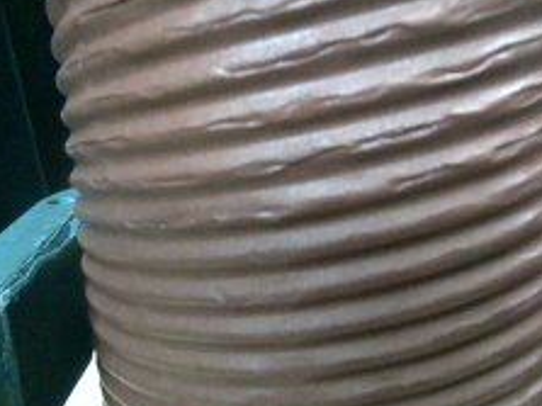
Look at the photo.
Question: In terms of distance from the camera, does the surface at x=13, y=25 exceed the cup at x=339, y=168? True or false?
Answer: true

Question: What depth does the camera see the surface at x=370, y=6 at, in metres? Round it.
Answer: The surface at x=370, y=6 sits about 0.05 m away.

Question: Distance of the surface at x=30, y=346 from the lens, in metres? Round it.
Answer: 0.07 m from the camera.

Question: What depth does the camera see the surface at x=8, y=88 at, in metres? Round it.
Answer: It's 1.12 m away.

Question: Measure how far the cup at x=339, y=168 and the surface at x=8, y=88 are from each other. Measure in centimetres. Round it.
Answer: roughly 123 cm

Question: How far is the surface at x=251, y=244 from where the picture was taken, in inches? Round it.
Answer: 2 in from the camera.

